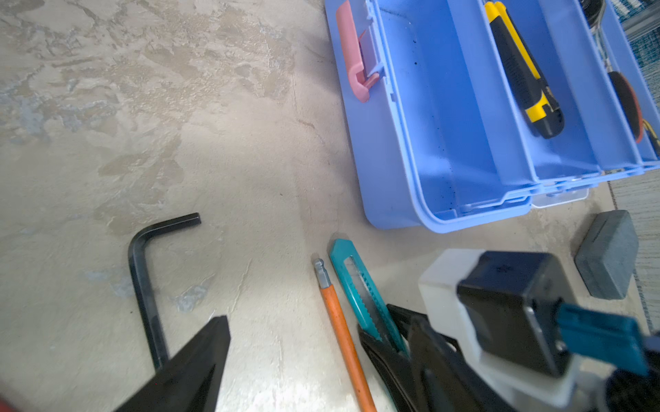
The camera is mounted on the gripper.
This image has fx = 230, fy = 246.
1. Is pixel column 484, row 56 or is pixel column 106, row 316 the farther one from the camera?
Pixel column 484, row 56.
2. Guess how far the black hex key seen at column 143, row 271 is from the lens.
14.9 cm.
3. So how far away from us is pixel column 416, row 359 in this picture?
8.9 cm.
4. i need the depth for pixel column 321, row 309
19.0 cm.
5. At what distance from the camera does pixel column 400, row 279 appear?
22.6 cm.
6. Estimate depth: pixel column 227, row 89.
20.0 cm.
